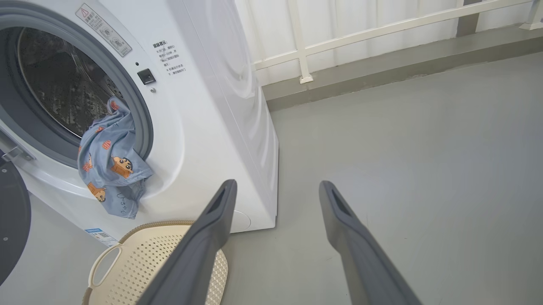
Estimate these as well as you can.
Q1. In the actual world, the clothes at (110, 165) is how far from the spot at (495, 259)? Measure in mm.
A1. Approximately 723 millimeters.

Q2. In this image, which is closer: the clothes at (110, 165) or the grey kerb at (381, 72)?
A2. The clothes.

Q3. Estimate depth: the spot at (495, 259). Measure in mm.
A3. Approximately 329 millimeters.

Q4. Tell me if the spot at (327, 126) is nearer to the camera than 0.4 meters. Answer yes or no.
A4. No.

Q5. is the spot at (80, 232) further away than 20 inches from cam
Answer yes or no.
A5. Yes.

